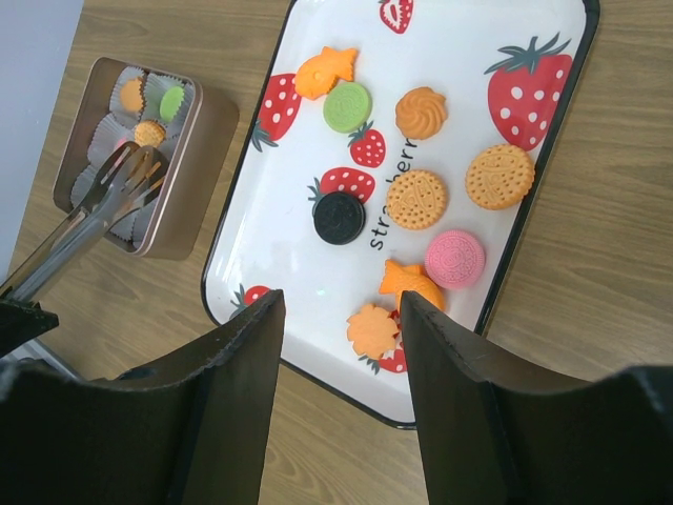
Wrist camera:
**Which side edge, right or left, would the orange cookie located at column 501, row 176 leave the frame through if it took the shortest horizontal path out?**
right

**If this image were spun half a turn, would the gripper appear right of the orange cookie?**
yes

